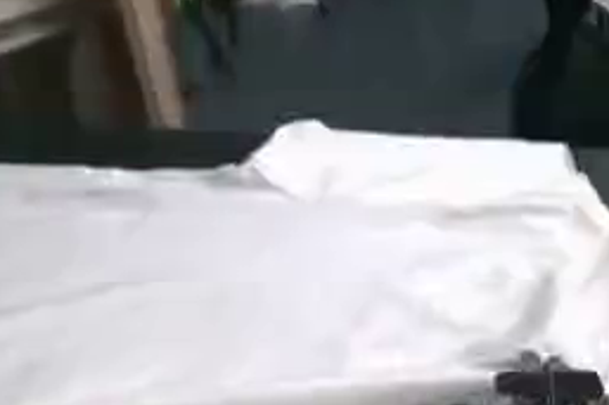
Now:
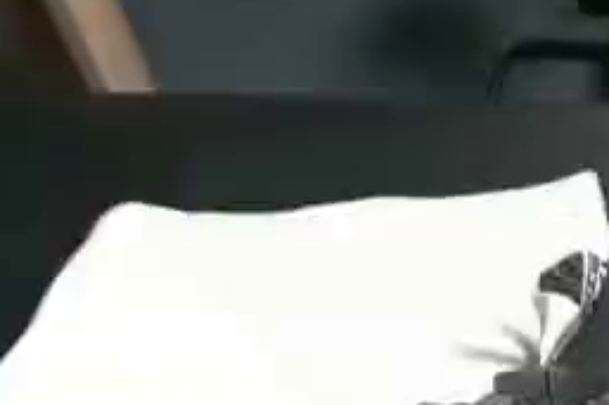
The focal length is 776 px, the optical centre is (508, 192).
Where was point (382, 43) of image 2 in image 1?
hidden
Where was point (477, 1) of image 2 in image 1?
hidden
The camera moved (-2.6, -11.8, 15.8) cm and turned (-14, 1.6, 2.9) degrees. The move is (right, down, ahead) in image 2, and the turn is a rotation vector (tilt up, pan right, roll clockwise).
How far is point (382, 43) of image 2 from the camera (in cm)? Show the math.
Same point in image 1: hidden, so can't triangulate
Depth ≈ 207.9 cm
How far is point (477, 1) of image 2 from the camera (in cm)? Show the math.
Same point in image 1: hidden, so can't triangulate
Depth ≈ 225.4 cm
